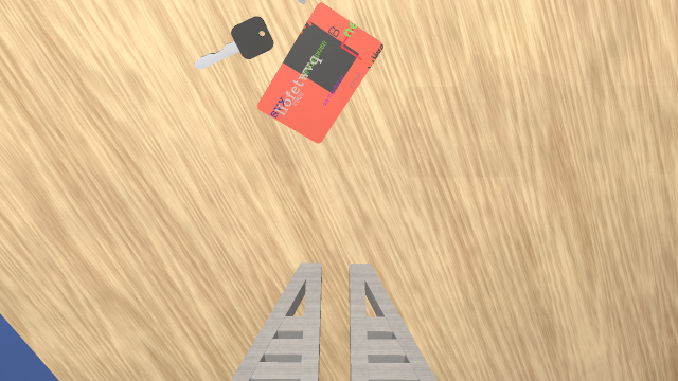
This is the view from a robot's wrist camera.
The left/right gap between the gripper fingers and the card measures 1.3 centimeters to the left.
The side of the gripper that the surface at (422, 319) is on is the right.
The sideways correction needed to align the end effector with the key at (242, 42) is 6.5 centimeters to the left.
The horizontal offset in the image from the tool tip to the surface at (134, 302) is 17.0 centimeters to the left.
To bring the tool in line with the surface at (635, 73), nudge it right.
